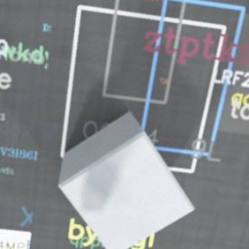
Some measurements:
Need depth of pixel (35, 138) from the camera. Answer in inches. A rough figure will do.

about 6 inches

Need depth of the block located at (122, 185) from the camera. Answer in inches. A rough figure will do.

about 5 inches

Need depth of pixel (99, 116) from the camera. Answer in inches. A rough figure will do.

about 7 inches

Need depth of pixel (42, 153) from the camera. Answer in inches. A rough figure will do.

about 7 inches

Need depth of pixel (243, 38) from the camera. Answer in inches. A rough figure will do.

about 7 inches

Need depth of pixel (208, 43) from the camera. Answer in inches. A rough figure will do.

about 6 inches

